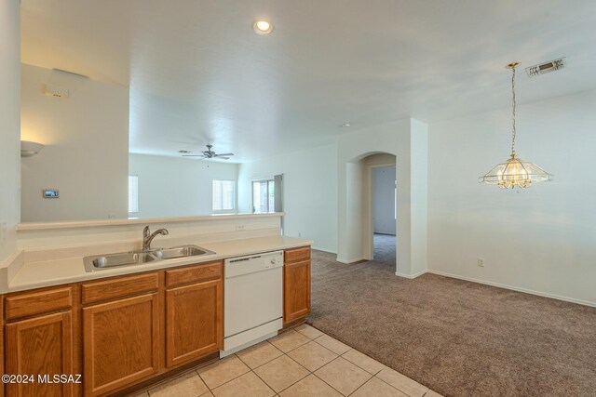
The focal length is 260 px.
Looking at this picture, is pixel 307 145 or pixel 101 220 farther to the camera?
pixel 307 145

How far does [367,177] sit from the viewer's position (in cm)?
585

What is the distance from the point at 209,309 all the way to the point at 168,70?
242 centimetres

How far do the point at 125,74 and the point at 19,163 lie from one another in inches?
57.9

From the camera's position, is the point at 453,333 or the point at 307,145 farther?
the point at 307,145

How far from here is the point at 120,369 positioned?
1793mm

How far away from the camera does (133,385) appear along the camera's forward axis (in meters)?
1.88

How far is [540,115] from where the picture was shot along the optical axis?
3703 mm

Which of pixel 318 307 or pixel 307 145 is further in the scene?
pixel 307 145

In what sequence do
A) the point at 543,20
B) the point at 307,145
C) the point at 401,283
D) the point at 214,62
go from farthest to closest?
1. the point at 307,145
2. the point at 401,283
3. the point at 214,62
4. the point at 543,20

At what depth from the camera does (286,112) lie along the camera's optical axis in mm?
4121

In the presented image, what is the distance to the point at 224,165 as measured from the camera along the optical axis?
9648 millimetres

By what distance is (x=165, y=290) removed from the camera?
1979mm

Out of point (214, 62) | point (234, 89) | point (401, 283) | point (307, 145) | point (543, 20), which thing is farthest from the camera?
point (307, 145)

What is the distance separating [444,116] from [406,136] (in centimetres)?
67

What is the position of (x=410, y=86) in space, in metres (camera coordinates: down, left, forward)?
(-1.36, -1.36, 3.21)

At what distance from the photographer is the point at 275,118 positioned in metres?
4.46

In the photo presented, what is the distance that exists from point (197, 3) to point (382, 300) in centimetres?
372

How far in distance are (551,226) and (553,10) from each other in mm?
2956

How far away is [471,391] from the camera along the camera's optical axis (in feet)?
6.27

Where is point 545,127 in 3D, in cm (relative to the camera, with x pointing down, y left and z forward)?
(-98, -344, 367)

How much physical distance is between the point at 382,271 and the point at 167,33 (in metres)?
4.72

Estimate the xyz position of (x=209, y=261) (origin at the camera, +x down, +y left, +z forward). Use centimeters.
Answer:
(53, 74, 219)
